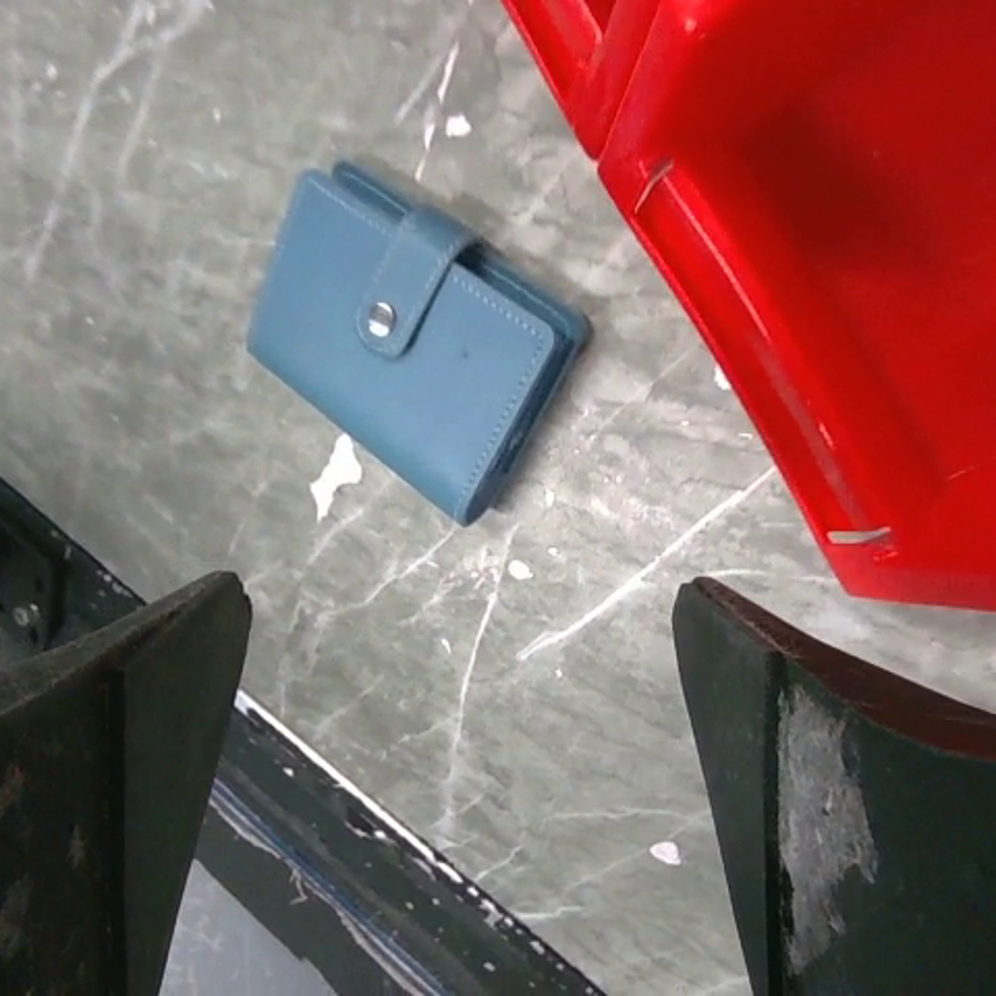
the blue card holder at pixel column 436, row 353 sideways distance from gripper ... 1.4 cm to the left
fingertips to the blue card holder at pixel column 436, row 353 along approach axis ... 10.7 cm
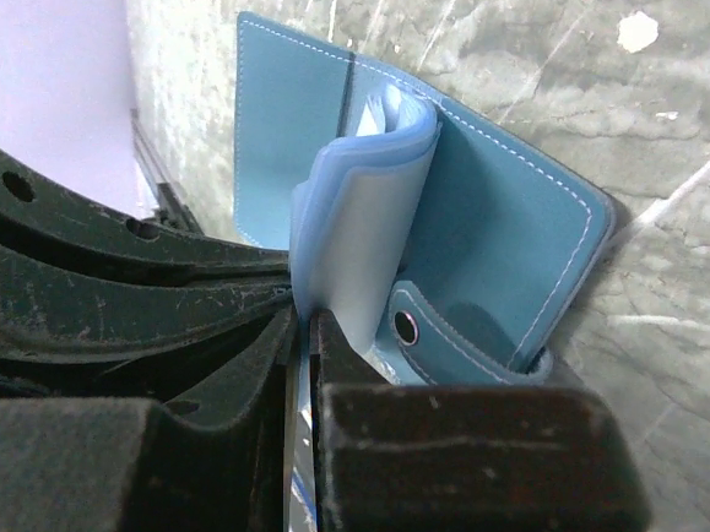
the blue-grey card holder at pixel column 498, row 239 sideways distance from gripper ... 4.7 cm to the right
